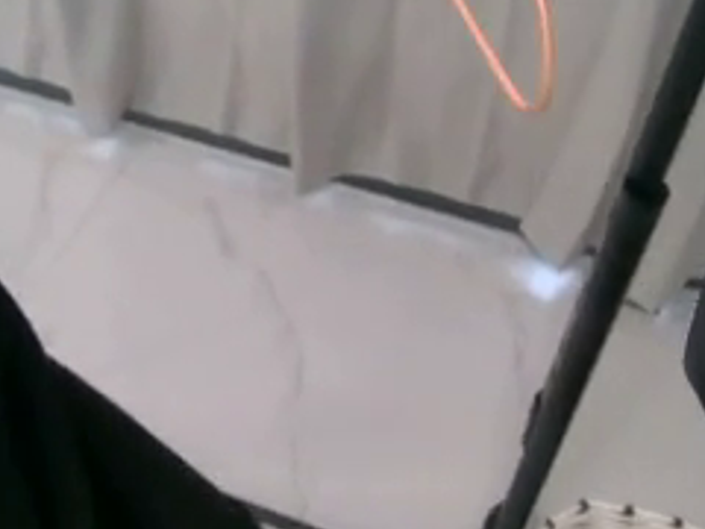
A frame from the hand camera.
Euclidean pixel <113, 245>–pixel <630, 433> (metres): 0.813
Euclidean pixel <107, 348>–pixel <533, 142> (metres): 0.696
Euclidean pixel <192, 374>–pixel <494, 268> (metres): 0.501
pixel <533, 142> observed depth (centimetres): 145.5
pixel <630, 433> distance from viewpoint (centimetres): 133.6
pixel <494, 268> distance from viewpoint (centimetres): 150.8
